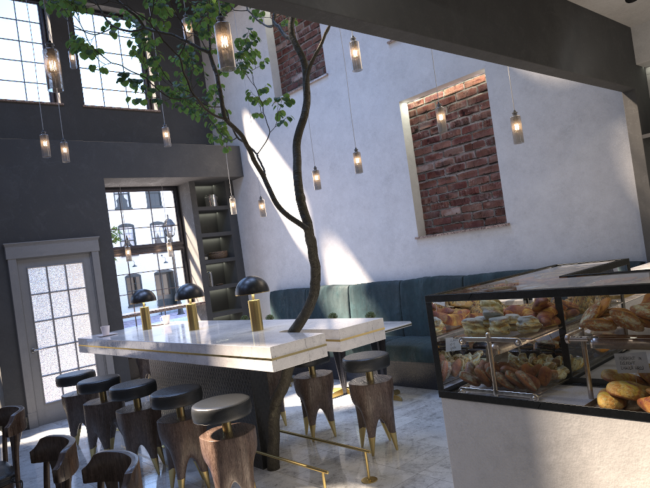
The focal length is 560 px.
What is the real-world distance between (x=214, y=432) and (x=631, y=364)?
251 cm

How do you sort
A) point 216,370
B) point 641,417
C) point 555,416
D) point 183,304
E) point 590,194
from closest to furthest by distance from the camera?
point 641,417 < point 555,416 < point 216,370 < point 590,194 < point 183,304

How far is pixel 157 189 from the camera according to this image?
886 cm

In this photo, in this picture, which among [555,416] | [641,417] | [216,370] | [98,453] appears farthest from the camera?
[216,370]

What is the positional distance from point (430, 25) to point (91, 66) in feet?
6.30

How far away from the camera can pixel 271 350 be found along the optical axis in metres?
3.32

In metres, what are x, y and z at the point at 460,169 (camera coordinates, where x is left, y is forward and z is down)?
(-1.49, 6.20, -0.88)

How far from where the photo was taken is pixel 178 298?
4929 mm

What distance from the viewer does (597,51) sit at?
4003 millimetres

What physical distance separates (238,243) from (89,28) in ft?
13.2

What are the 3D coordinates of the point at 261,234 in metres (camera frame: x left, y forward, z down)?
(0.99, 8.86, -0.24)

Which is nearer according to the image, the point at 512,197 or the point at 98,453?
the point at 98,453

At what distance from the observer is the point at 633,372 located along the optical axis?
186 centimetres

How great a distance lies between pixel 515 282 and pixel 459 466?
2.77 ft

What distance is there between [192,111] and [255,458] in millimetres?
2621

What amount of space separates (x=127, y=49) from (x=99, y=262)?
372 cm

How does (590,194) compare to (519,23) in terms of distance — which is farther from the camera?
(590,194)

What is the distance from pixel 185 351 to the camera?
162 inches

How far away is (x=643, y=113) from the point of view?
4487 mm

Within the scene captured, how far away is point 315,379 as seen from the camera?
4.74 m

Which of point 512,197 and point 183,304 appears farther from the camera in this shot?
point 183,304

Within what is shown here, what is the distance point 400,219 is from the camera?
6720 mm

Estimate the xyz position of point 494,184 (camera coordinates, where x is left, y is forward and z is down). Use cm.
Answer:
(-178, 591, -68)
